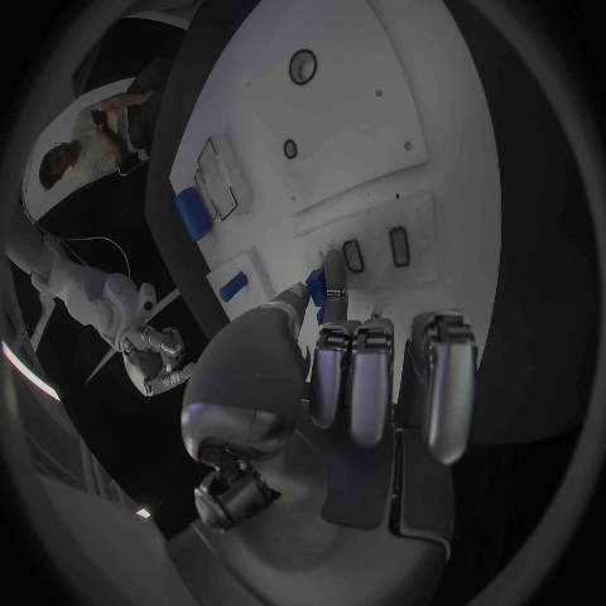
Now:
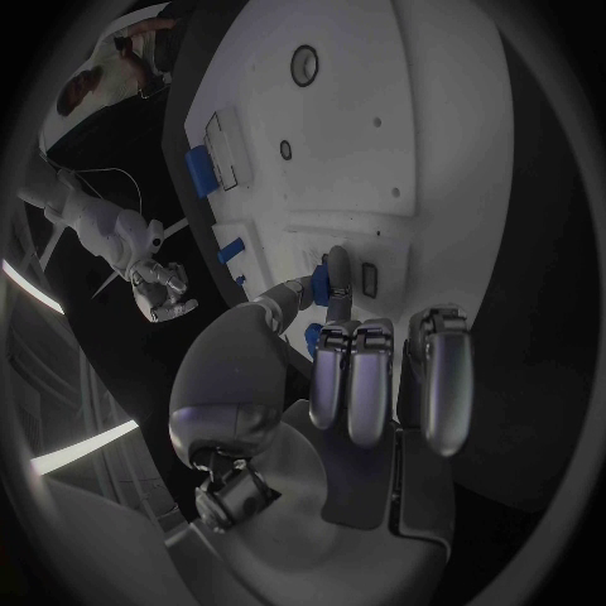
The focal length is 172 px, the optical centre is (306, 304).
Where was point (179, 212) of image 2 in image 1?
[169, 283]
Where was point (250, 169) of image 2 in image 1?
[248, 190]
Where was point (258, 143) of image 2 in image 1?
[255, 158]
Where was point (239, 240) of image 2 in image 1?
[240, 274]
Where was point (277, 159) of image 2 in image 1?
[280, 162]
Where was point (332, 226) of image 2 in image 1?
[348, 212]
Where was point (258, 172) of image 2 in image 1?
[257, 189]
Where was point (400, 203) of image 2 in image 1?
[414, 154]
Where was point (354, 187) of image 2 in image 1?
[368, 156]
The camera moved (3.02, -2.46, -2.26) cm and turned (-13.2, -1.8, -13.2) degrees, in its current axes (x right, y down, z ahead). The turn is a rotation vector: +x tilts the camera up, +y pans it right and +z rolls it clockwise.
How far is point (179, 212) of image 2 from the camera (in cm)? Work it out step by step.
In image 1: (169, 283)
Lens distortion: too large to triangulate
Depth by eye ≈ 100.8 cm
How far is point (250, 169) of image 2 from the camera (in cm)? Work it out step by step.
In image 1: (248, 190)
Lens distortion: too large to triangulate
Depth by eye ≈ 15.3 cm
